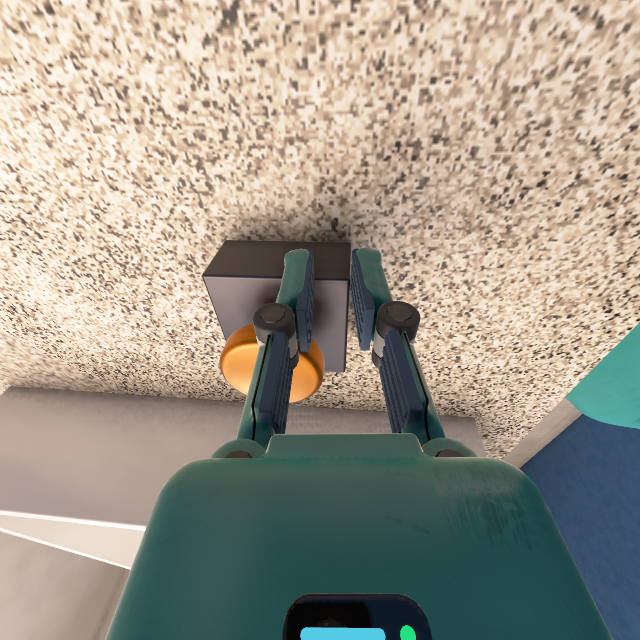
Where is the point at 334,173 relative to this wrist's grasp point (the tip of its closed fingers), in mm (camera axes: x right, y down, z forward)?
(1, -61, 16)

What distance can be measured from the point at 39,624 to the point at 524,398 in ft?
13.38

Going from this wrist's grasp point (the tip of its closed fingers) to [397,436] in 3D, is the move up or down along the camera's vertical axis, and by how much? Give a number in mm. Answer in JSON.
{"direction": "down", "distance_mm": 40}

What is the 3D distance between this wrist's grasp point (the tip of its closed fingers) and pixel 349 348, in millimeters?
117

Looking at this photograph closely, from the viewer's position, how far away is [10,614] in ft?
7.13

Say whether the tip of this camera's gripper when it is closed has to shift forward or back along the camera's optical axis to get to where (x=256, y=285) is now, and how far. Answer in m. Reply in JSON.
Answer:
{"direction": "forward", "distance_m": 0.021}

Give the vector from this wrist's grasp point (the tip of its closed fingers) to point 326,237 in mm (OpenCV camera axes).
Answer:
(-2, -35, 42)

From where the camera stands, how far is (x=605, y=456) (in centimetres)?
173.8

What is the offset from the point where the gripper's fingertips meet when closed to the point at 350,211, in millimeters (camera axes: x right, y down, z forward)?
(11, -46, 29)

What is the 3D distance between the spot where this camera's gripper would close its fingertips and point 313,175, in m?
0.07

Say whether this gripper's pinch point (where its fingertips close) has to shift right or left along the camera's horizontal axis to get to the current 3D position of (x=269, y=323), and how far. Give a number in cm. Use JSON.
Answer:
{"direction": "left", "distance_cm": 2.3}

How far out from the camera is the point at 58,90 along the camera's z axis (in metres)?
0.14

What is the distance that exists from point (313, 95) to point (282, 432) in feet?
0.47

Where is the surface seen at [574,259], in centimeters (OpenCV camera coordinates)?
(15.1, -3.6, 17.2)

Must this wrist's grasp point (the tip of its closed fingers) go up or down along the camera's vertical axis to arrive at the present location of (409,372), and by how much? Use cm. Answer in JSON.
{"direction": "down", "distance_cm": 3.0}

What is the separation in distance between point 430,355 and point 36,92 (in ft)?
0.94

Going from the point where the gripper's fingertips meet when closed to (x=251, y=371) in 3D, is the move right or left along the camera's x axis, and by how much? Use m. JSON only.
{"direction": "left", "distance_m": 0.042}

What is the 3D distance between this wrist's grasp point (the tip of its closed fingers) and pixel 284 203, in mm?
65

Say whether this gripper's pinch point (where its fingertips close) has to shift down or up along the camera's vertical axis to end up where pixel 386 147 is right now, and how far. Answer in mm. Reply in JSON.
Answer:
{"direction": "up", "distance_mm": 69}

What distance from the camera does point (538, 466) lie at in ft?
7.61
